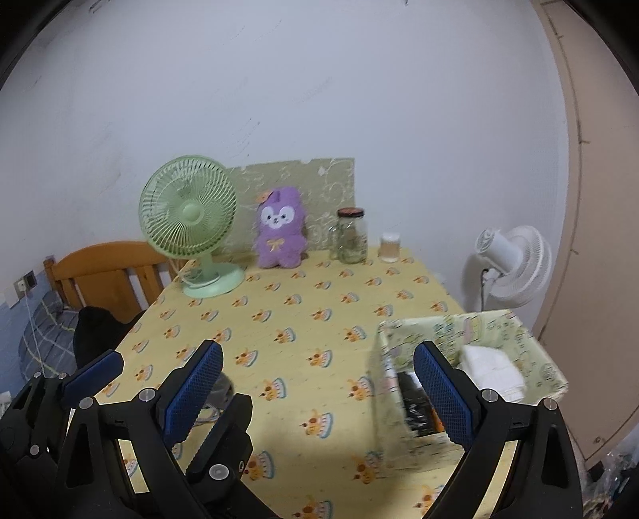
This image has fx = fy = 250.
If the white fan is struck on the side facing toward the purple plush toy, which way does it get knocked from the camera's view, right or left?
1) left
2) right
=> 2
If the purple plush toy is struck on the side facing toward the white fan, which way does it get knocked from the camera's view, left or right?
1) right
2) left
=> 2
